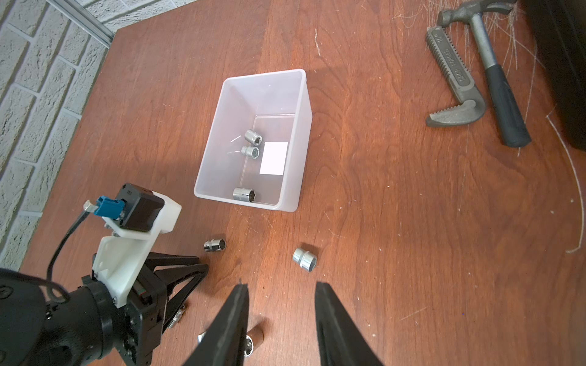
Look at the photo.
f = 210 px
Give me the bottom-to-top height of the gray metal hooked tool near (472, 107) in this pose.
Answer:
roughly 1.6 centimetres
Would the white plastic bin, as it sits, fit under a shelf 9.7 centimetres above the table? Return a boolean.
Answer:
true
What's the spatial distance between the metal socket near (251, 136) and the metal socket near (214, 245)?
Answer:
roughly 14.8 centimetres
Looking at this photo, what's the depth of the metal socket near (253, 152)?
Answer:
roughly 29.1 centimetres
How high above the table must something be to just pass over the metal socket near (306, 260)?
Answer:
roughly 2.0 centimetres
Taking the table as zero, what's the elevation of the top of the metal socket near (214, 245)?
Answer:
roughly 1.5 centimetres
